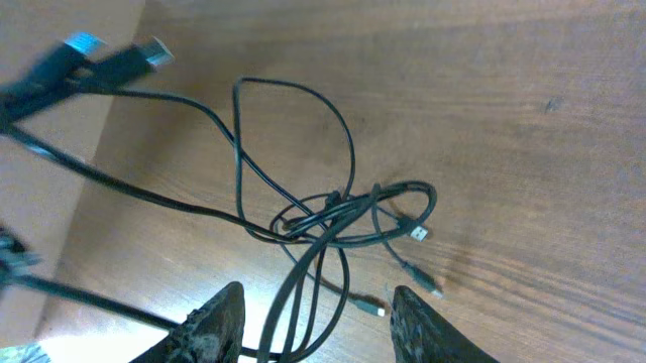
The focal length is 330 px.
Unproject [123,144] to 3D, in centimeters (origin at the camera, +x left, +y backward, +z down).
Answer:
(40.2, -66.6, -7.4)

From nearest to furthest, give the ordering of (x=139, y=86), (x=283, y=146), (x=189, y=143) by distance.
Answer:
(x=283, y=146)
(x=189, y=143)
(x=139, y=86)

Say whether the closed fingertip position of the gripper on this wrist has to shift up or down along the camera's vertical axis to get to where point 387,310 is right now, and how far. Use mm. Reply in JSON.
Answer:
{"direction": "down", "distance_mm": 95}

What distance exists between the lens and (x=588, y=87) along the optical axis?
0.283 m

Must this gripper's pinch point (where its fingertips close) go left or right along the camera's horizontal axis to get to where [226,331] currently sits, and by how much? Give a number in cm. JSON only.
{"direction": "left", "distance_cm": 2.2}

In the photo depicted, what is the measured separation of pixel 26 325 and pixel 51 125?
41.3 cm

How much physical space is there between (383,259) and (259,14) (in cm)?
43.8

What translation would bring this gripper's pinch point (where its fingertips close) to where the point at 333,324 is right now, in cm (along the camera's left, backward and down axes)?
(-1.5, -25.5, 11.9)

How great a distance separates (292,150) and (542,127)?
0.912 ft

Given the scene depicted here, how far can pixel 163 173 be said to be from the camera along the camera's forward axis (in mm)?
574

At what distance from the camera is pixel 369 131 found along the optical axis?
384mm

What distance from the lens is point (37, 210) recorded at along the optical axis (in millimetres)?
652

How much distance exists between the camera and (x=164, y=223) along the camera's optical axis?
1.778 ft

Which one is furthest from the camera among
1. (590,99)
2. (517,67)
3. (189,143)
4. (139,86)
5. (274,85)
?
(139,86)

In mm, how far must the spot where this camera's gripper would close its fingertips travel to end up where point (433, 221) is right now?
256

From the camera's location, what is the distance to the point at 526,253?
0.280 metres

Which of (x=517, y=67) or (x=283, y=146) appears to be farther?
(x=283, y=146)

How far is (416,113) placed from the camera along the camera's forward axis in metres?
0.359

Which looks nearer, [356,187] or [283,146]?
[356,187]

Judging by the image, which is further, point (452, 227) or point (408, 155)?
point (408, 155)

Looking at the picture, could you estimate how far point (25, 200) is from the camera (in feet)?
2.080

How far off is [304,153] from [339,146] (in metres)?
0.051

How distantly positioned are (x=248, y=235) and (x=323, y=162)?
14.3 cm

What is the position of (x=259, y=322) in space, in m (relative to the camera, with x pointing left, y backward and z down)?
(0.074, -0.403, 0.175)

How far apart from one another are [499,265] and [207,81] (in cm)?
51.7

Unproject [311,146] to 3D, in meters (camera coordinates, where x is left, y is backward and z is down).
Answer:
(0.011, -0.423, -0.044)

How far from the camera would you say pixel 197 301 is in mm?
465
